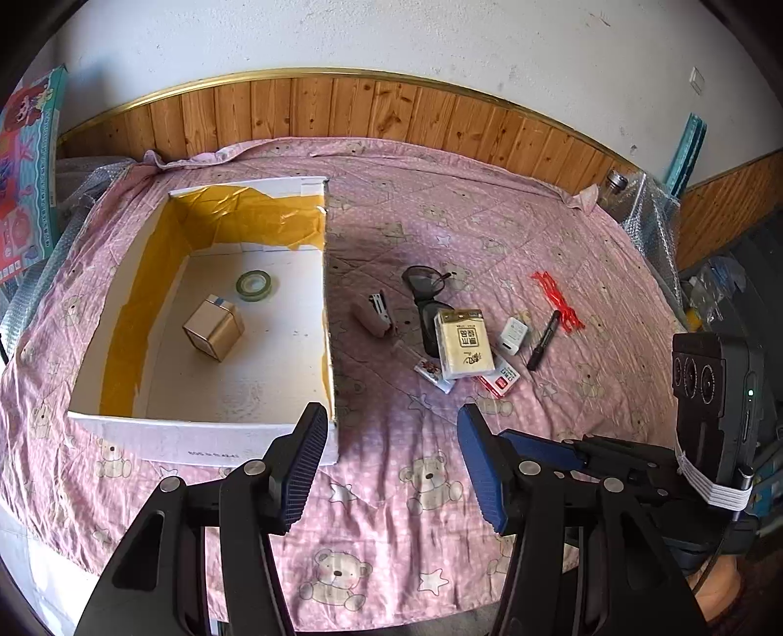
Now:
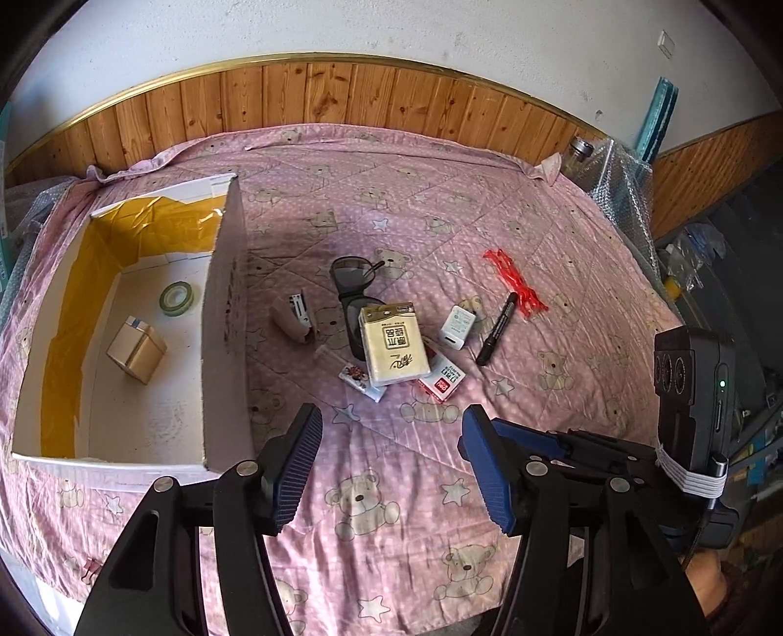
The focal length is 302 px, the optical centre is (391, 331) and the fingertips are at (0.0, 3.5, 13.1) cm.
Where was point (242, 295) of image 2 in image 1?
[327, 289]
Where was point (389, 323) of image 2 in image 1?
[463, 325]
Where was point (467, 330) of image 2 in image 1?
[521, 339]
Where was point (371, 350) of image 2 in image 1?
[447, 347]
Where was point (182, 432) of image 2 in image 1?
[259, 410]
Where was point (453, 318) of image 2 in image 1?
[510, 327]
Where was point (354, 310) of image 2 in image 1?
[426, 313]
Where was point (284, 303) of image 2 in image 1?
[365, 300]
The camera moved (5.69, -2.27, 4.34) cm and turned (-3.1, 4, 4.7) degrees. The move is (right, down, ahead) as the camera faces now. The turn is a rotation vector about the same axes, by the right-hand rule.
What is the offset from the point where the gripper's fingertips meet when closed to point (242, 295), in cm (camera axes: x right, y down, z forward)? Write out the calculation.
Match in image 1: (327, 289)
Lens distortion: too large to triangulate
Depth by eye ~ 29.9 cm
Right of the camera ~ -16.2 cm
Down from the camera ~ -4.0 cm
From the fingertips = (right, down, depth) - fingertips = (-16.2, -4.0, 29.9) - (0.0, 3.5, 13.1) = (-16.2, -7.5, 16.8) cm
Would closing now pinch that exact spot? no
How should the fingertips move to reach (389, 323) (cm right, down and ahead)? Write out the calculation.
Match in image 1: (463, 325)
Lens distortion: small
With the camera's turn undone = (463, 325) rotated by (3.1, -4, -4.7) degrees = (440, 304)
Disparity in x = 440 - 389 = 51 px
Pixels from centre = 440 - 391 = 49 px
Depth = (focal length * move right - pixels from centre * move ahead) / disparity = (302 * 5.69 - 49 * 4.34) / 51 = (1718.38 - 212.66) / 51 = 1505.72 / 51 = 29.5 cm
Right of the camera = (x - centre x) * depth / focal length = (389 - 391) * 29.5 / 302 = -0.2 cm
Down from the camera = (y - centre y) * depth / focal length = (323 - 331) * 29.5 / 302 = -0.8 cm
From the fingertips = (right, down, depth) - fingertips = (-0.2, -0.8, 29.5) - (0.0, 3.5, 13.1) = (-0.2, -4.3, 16.4) cm
Would closing now pinch that exact spot? no
